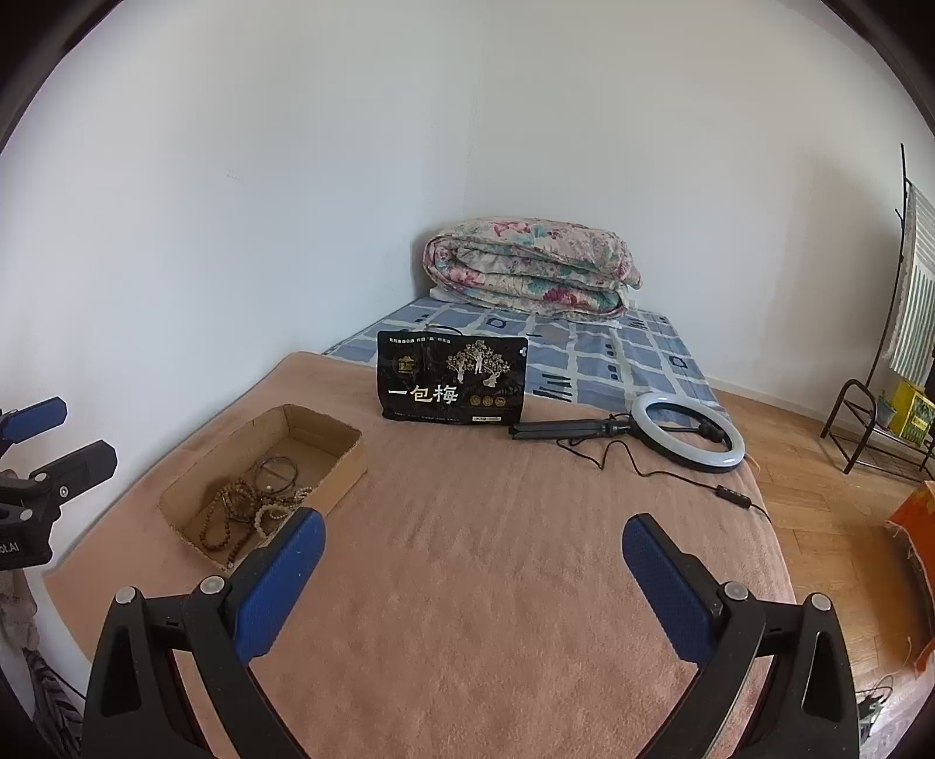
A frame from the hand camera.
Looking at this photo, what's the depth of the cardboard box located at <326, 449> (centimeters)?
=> 49.9 cm.
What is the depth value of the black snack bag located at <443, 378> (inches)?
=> 22.3 in.
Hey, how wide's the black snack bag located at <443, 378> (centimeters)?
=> 14.6 cm.
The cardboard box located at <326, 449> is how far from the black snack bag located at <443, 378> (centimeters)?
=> 21.2 cm.
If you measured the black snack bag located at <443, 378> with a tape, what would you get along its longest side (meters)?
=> 0.235 m.
